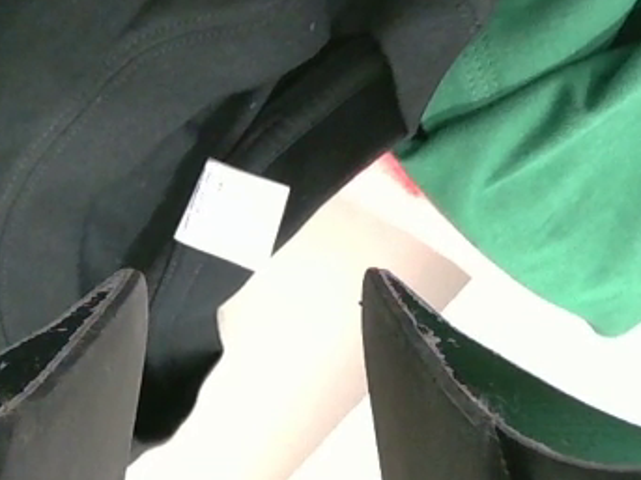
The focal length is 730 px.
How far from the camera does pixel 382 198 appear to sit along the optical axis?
0.22m

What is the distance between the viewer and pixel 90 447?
3.92 inches

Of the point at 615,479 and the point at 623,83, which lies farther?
the point at 623,83

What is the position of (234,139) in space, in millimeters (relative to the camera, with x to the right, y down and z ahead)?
(-25, -29, 207)

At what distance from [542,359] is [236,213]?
0.24 metres

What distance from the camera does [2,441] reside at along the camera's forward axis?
6.7 cm

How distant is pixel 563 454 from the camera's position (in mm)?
64

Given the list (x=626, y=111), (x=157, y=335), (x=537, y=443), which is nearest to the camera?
(x=537, y=443)

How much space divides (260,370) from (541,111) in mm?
165

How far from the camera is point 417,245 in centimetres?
31.2

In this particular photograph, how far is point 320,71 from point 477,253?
0.09 meters

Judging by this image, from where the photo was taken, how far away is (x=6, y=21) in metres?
0.16

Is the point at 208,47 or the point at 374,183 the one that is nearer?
the point at 208,47

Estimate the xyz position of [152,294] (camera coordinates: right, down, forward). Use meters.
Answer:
(-0.051, 0.016, 0.219)

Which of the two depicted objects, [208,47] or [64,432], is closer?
[64,432]

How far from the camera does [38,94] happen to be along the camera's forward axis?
0.571ft

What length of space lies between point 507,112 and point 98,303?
0.12 m

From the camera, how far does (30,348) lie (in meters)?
0.10

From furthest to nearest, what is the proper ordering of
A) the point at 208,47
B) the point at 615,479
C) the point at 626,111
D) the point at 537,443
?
the point at 626,111, the point at 208,47, the point at 537,443, the point at 615,479

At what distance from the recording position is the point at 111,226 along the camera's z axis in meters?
0.21

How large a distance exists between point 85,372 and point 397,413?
47 millimetres

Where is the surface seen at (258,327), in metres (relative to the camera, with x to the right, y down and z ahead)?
(-0.024, 0.034, 0.287)

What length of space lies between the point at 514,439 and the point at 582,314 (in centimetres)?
22.1
